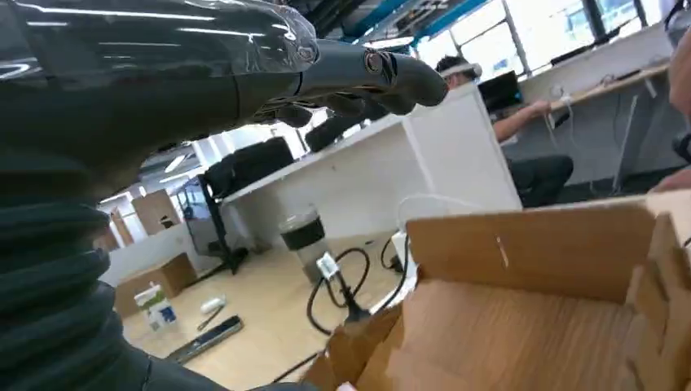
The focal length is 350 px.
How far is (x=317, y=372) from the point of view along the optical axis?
28.1 centimetres

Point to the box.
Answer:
(529, 276)

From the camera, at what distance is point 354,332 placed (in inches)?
11.97
